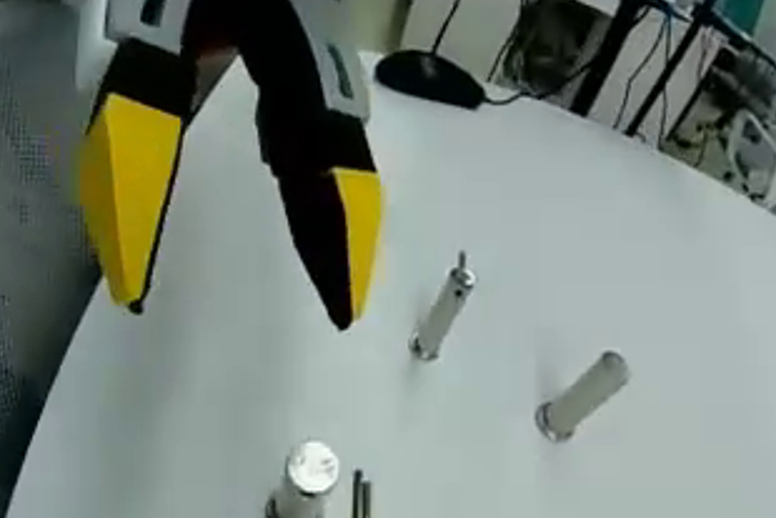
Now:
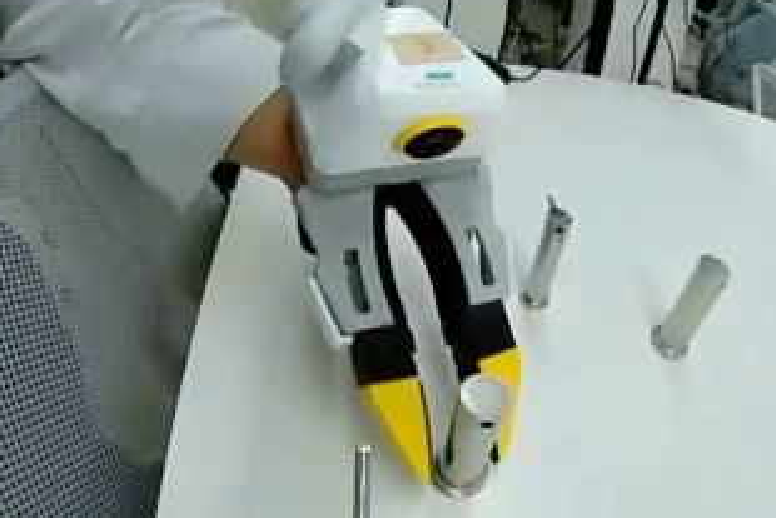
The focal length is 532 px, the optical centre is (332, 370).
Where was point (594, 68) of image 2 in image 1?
[582, 106]
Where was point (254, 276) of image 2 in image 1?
hidden
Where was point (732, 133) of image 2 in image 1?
[698, 204]
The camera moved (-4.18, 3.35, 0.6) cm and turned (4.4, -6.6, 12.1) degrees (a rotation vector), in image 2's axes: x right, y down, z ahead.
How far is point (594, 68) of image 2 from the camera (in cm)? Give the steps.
Same point in image 1: (582, 106)
Lens distortion: too large to triangulate
Depth ≈ 77.1 cm
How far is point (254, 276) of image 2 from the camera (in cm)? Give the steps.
Same point in image 1: hidden, so can't triangulate
Depth ≈ 31.3 cm
